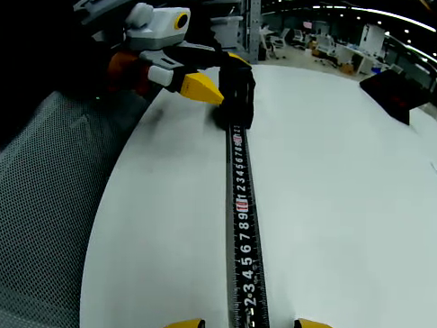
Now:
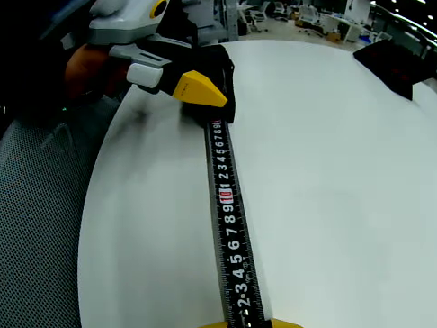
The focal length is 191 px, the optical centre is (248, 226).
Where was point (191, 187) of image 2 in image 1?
[210, 178]
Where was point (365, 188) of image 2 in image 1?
[359, 193]
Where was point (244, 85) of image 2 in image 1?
[261, 104]
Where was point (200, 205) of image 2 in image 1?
[217, 192]
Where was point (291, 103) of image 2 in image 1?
[300, 122]
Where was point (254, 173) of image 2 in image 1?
[264, 172]
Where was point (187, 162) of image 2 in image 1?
[208, 158]
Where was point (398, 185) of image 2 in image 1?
[391, 194]
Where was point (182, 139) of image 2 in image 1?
[204, 140]
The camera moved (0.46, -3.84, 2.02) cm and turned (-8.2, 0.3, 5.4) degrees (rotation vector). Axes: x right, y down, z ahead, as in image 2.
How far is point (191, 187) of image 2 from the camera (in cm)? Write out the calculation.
Same point in image 1: (210, 178)
Lens distortion: small
Without the rotation = (210, 178) rotated by (8.2, -0.3, -5.4) degrees = (201, 152)
Parallax in y = 152 - 187 = -35 px
Pixels from centre = 152 - 226 = -74 px
Depth = (focal length * move down - pixels from centre * move ahead) / parallax = (191 * (-3.84) - (-74) * 2.02) / (-35) = (-733.44 - (-149.48)) / (-35) = -583.96 / (-35) = 16.7 cm
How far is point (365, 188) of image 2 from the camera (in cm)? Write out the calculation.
Same point in image 1: (359, 193)
Lens distortion: too large to triangulate
Depth by eye ~ 16.1 cm
